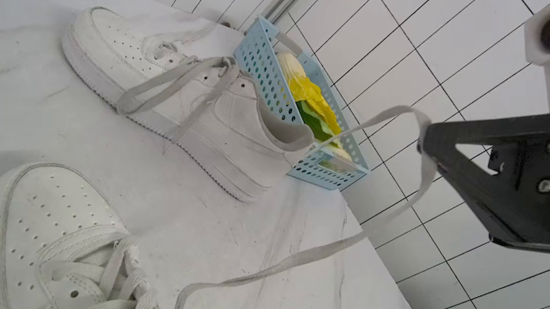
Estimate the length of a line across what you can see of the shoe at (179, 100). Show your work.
Physical span ≈ 9.6 cm
Edges: (156, 133), (211, 58)
Apparent span = √((211 − 156)² + (133 − 58)²) = 93 px
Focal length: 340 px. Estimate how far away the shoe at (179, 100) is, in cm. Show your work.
Distance from the camera = focal length × physical span / apparent span = 340 × 9.6 / 93 = 35.1 cm
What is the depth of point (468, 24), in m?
0.59
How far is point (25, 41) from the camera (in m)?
0.32
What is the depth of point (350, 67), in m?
0.70
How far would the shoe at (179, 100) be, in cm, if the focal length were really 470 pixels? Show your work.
Distance from the camera = focal length × physical span / apparent span = 470 × 9.6 / 93 = 48.5 cm
